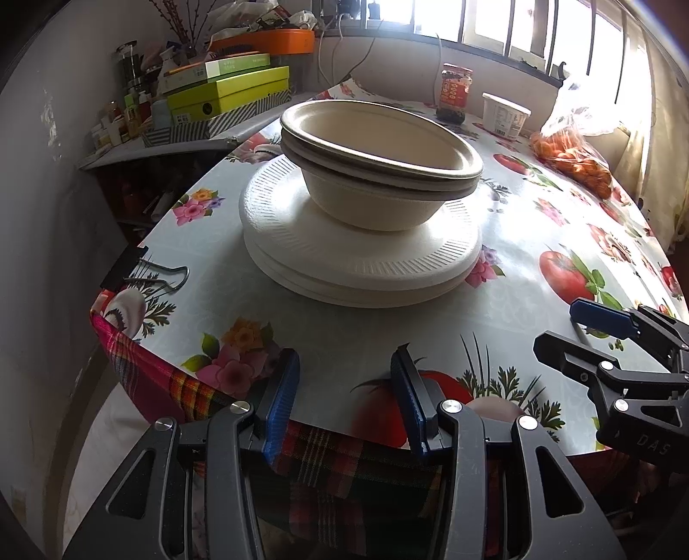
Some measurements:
[request] am i right that the spot at pixel <324, 424> is further from camera than the spot at pixel <385, 343>
Return a boolean.
[reply] False
[request] How far away from the viewer does the spot at pixel <430, 76> sit?
[reply] 54.1 centimetres.
[request] Estimate how far the spot at pixel <430, 76> lies from the spot at pixel <428, 277> in the physical scene.
[reply] 75.5 centimetres.
[request] Which one is deeper in the image, the spot at pixel <495, 139> or the spot at pixel <358, 217>?
[reply] The spot at pixel <495, 139>.
